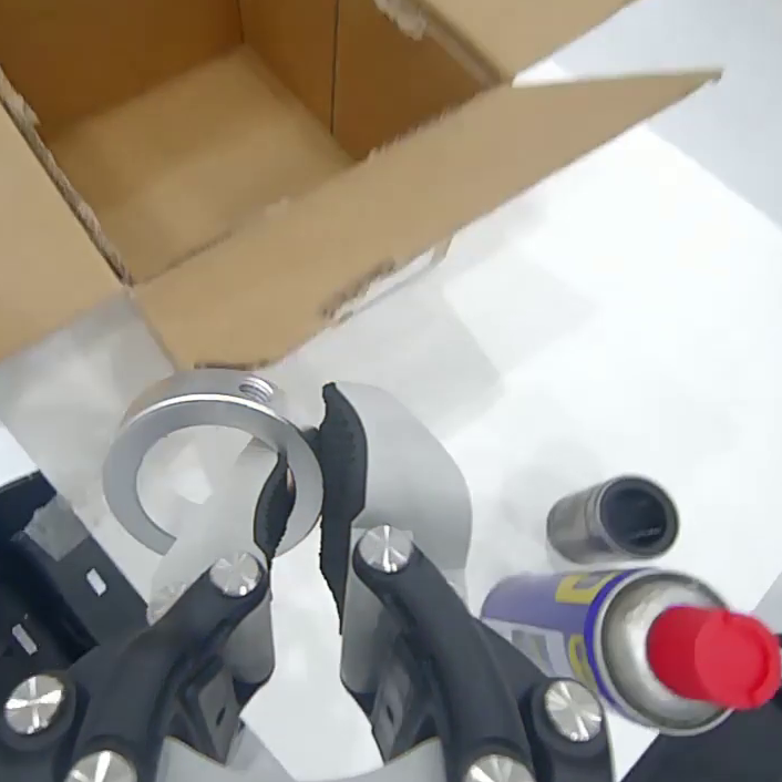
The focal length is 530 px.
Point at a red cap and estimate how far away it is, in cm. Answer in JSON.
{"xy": [711, 656], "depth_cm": 17.0}
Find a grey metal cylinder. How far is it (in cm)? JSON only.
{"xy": [628, 517], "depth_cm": 30.8}
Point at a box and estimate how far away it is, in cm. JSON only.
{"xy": [224, 95], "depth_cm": 47.9}
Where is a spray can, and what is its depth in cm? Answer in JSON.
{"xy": [652, 639], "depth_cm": 19.2}
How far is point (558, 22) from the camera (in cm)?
27.9
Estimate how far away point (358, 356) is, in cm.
41.1
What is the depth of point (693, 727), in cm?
19.3
